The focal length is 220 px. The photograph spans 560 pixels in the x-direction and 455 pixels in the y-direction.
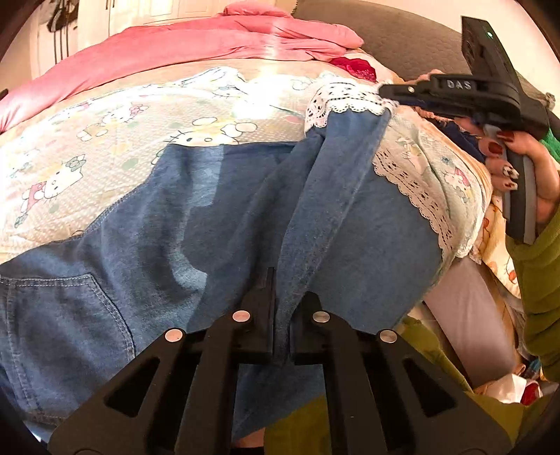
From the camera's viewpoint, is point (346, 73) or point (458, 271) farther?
point (346, 73)

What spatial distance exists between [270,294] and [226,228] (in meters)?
0.074

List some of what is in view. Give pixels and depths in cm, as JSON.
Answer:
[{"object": "Hello Kitty blanket", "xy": [104, 139], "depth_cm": 21.2}]

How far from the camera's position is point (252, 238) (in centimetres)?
14.8

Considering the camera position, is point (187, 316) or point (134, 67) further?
point (134, 67)

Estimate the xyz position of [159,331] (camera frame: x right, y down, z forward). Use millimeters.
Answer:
(-72, 65, 102)

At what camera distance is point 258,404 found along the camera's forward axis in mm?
92

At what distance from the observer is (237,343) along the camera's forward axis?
0.066 meters

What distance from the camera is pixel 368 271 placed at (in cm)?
15.7

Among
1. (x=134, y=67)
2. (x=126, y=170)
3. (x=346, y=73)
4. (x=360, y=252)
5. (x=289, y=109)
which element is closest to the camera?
(x=360, y=252)

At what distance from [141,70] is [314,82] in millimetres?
526

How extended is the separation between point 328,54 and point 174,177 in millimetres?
1155

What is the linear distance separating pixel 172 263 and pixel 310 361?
4.19 inches

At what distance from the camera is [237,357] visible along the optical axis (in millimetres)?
64

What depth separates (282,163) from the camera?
19.4cm

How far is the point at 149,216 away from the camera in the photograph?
0.460ft

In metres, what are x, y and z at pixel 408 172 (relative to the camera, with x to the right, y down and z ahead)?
(0.183, -0.072, 0.260)

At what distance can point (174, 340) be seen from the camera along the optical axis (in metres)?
0.062
